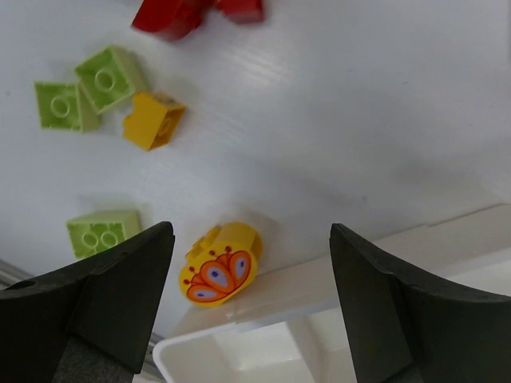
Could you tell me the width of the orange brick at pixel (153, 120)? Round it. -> ~3 cm
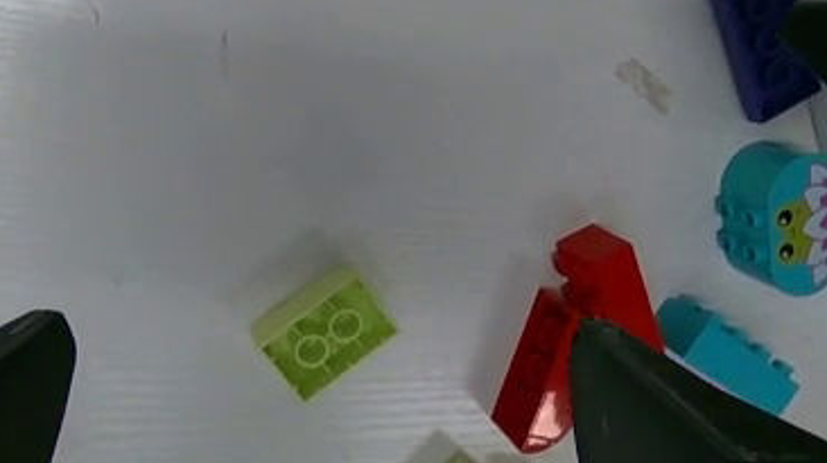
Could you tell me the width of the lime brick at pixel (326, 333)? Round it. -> ~5 cm
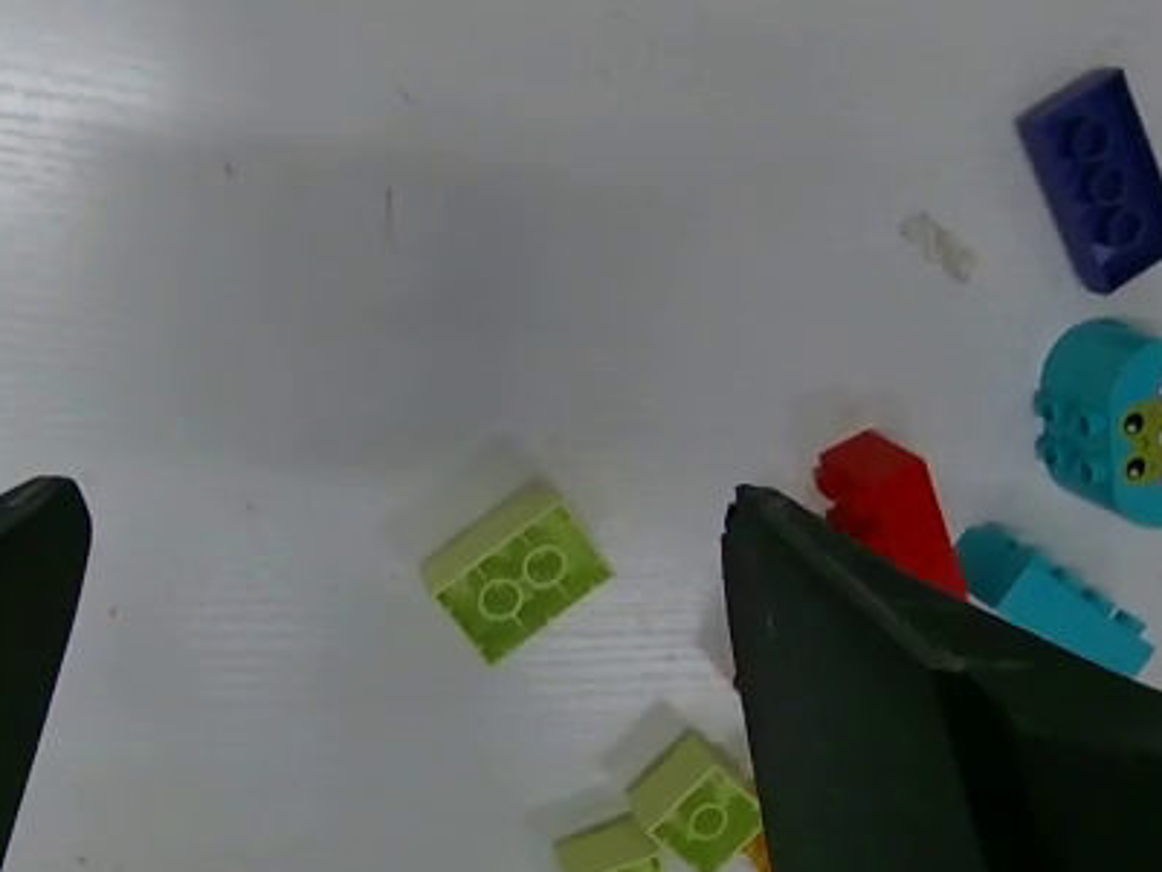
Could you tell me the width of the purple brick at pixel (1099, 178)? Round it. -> ~4 cm
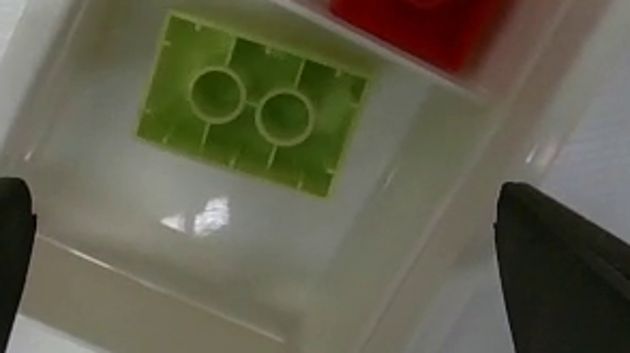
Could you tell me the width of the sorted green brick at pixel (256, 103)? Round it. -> ~3 cm
